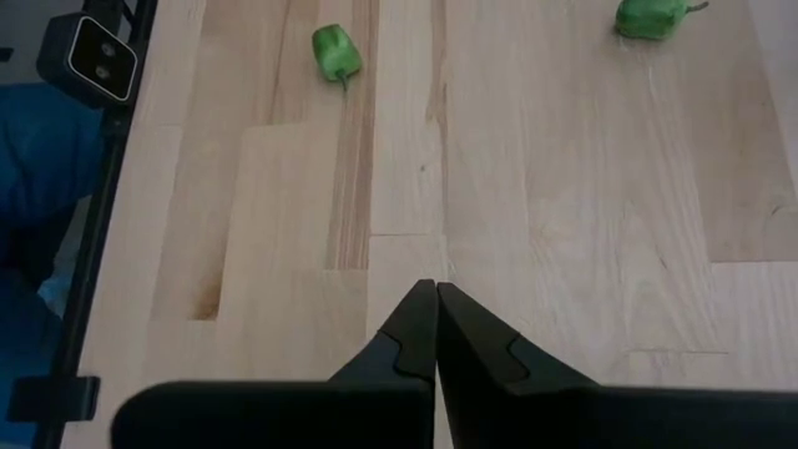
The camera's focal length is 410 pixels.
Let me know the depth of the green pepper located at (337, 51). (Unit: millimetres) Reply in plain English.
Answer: I'd estimate 259 mm.
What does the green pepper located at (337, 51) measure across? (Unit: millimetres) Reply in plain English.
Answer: The green pepper located at (337, 51): about 25 mm.
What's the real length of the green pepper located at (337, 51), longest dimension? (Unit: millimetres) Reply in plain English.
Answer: close to 35 mm
